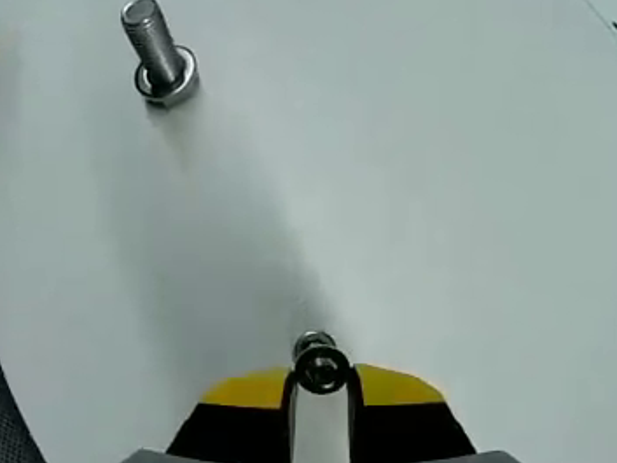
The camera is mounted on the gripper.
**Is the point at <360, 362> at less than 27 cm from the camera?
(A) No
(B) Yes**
B

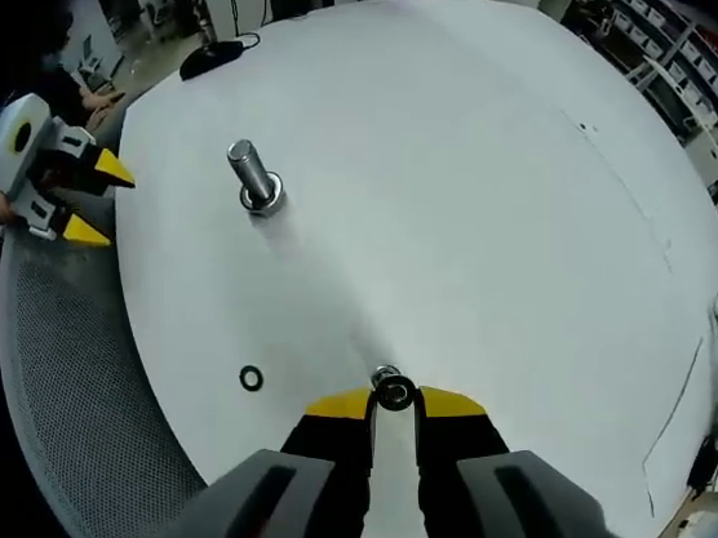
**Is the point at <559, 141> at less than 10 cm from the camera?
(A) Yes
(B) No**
B

